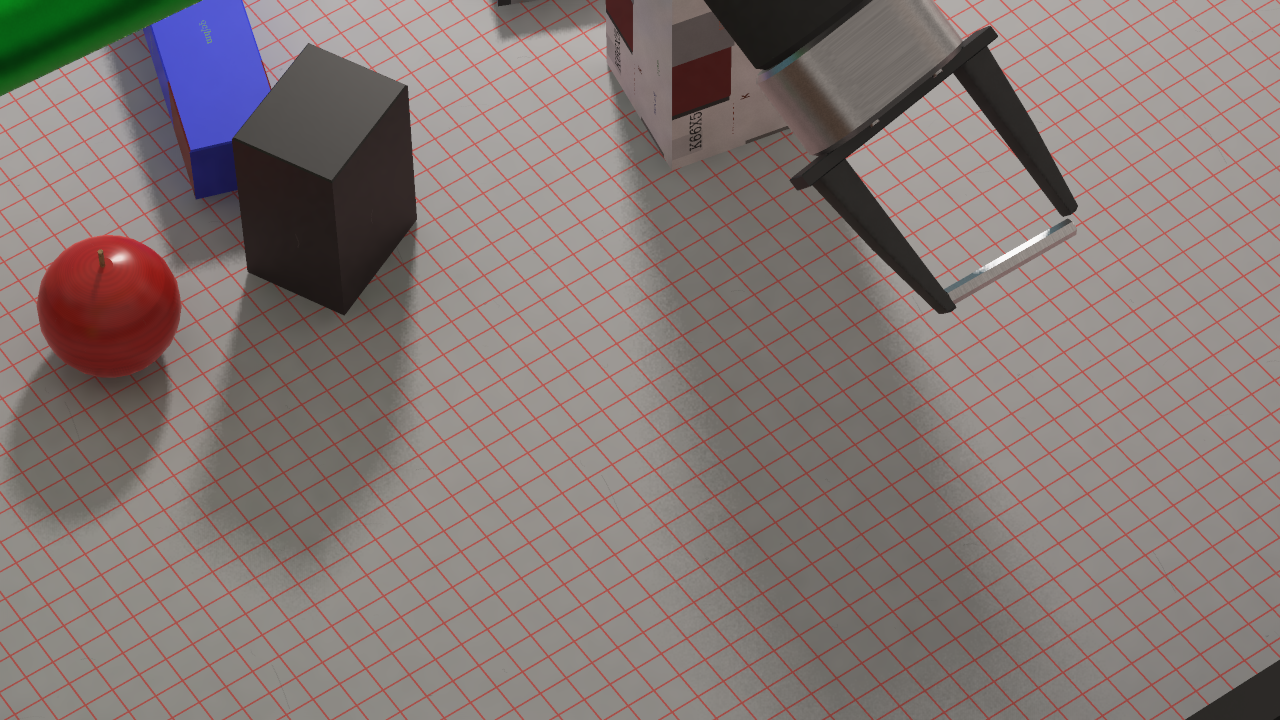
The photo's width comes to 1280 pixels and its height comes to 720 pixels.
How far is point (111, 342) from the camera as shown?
2.040m

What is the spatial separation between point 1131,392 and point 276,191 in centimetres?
40.4

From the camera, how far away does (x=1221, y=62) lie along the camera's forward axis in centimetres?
219.4

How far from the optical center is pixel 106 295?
2037mm

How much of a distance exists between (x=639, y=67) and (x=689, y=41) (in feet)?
0.212

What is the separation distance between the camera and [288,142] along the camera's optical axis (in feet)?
6.683

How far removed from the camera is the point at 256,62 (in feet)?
7.049

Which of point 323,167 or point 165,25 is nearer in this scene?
point 323,167

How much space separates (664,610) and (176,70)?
37.0cm

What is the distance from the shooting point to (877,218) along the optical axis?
72.33 inches

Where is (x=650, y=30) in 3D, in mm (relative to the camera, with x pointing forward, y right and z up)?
(2105, 5, 154)

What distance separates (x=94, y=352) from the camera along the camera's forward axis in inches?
80.45

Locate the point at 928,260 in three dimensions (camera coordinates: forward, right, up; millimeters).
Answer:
(2121, 136, 47)

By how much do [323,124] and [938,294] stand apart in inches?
13.49

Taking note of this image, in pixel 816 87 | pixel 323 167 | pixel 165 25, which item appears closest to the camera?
pixel 816 87

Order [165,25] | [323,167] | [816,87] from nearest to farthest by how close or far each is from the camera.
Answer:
[816,87], [323,167], [165,25]

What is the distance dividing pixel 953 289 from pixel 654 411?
0.257m

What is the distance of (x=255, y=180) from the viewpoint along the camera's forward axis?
2055mm

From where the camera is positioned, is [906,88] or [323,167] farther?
[323,167]

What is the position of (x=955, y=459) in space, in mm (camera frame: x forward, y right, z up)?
(2051, 144, -45)

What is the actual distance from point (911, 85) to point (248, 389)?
1.333 feet

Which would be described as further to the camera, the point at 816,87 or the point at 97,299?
the point at 97,299

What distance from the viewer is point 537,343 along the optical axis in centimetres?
209.2
